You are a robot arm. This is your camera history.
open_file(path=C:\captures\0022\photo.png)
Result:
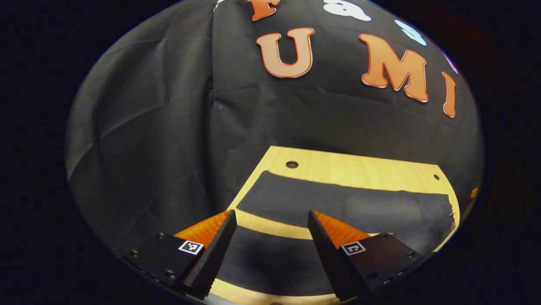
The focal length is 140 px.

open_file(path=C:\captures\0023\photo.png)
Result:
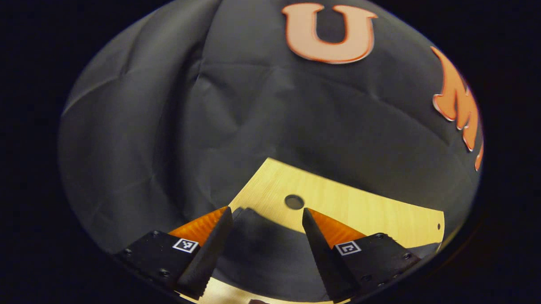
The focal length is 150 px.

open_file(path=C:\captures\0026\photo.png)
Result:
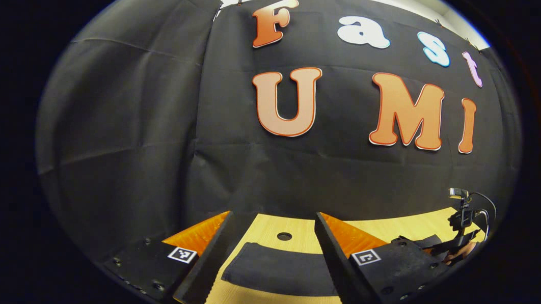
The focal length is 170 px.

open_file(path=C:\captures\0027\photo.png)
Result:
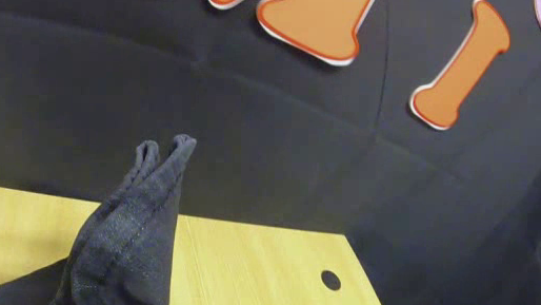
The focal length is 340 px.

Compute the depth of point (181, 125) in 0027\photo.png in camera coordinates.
The camera is 20.5 inches from point (181, 125) in 0027\photo.png.
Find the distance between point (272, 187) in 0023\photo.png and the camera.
Somewhere near 15.2 inches.
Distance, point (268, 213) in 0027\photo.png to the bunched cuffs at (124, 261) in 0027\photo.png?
Estimated: 25.4 inches.
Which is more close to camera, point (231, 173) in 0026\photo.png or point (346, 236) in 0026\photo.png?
The closer one is point (346, 236) in 0026\photo.png.
